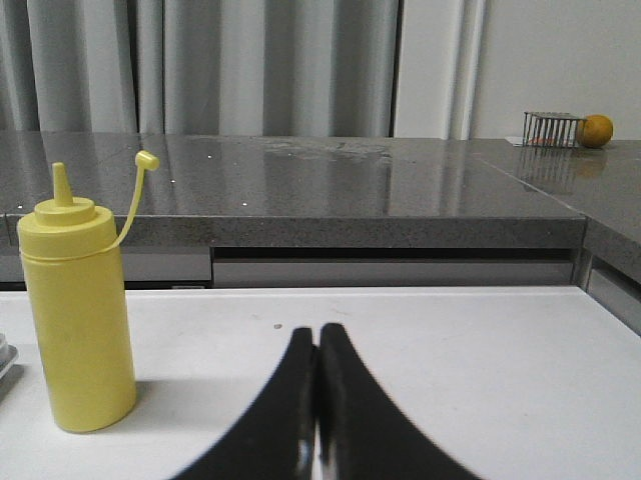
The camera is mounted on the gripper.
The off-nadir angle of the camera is 70 deg.
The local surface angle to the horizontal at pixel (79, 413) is 88 deg.
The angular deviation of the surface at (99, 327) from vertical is 2 deg.
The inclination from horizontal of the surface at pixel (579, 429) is 0 deg.
